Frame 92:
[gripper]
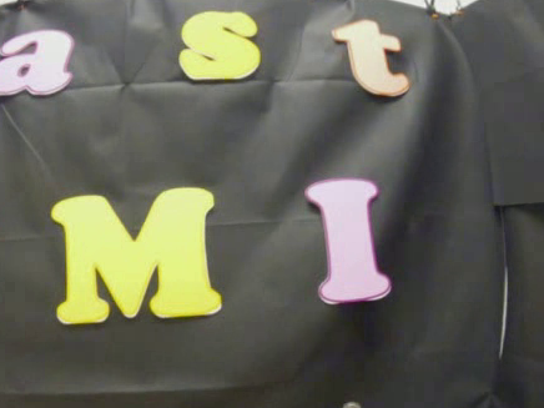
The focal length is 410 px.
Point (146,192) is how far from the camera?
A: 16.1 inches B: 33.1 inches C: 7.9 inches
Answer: B
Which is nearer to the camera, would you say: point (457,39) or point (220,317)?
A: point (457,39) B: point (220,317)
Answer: B
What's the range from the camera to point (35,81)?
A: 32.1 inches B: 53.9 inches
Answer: A
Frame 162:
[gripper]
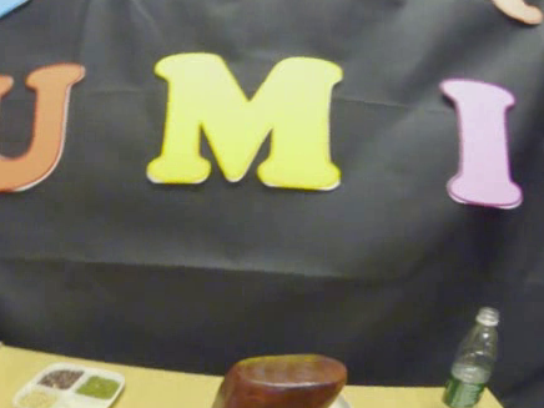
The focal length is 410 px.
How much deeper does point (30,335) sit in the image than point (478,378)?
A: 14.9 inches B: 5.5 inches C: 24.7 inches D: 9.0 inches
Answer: D
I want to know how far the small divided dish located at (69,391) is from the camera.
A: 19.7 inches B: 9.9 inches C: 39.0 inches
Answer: A
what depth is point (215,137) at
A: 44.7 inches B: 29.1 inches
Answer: B
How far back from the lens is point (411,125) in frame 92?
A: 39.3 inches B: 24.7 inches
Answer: A
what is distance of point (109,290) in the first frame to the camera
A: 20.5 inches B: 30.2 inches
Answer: B
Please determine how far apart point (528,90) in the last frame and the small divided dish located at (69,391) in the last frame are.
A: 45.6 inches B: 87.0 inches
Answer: A
